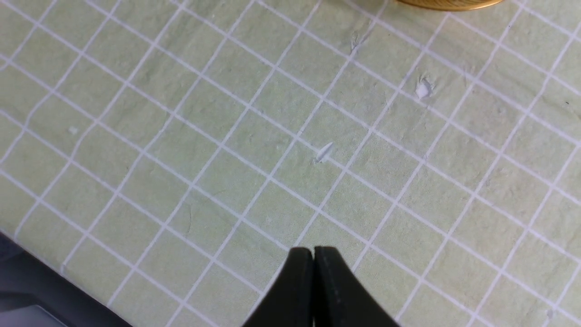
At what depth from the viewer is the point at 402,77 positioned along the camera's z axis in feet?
1.126

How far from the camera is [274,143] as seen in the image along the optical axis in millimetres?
339

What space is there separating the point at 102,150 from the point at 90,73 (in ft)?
0.219

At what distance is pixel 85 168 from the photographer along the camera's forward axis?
33.9cm

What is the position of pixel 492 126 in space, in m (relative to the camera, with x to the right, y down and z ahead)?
(0.157, -0.036, 0.337)

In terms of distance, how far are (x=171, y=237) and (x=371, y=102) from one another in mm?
196

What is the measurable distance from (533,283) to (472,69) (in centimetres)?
17.7

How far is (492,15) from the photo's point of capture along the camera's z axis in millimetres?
348

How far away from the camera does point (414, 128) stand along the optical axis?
0.338 meters

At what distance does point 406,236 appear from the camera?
32.8cm

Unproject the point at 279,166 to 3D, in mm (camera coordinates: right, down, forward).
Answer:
(-16, -3, 336)

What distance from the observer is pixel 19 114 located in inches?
13.61

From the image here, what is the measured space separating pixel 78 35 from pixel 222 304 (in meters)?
0.257

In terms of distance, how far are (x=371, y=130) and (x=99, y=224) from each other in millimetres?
233

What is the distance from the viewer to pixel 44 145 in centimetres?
34.2

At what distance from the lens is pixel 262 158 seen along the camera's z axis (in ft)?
1.107

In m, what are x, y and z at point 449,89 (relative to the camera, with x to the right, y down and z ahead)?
(0.124, -0.068, 0.341)

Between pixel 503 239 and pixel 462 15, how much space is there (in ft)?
0.614
